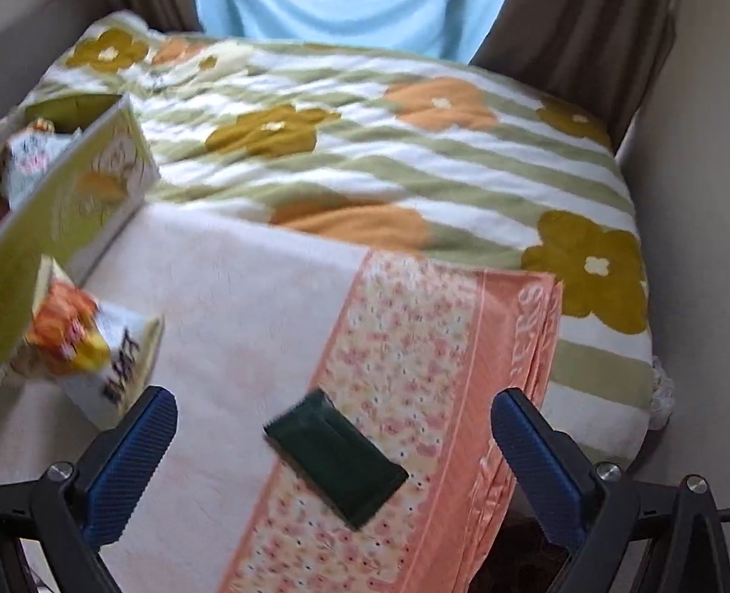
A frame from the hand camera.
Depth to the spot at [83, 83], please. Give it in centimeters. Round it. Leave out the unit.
77
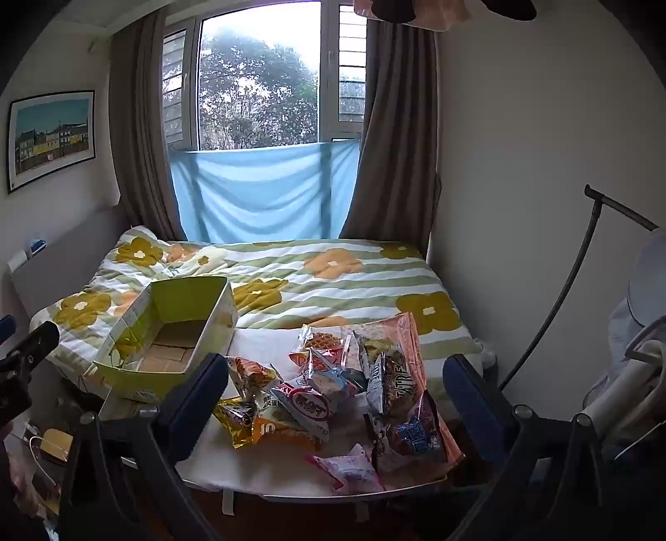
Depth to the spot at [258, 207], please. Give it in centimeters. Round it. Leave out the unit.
163
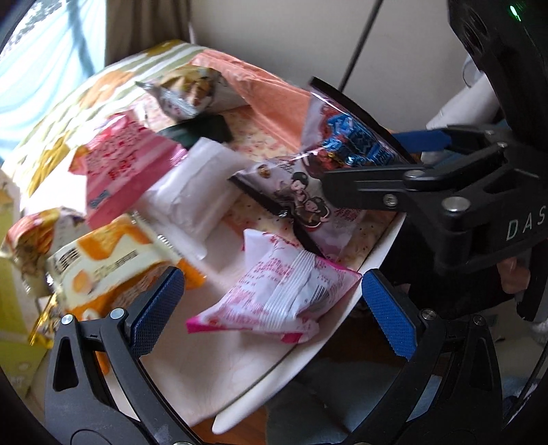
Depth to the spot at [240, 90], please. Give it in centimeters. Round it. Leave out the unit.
24
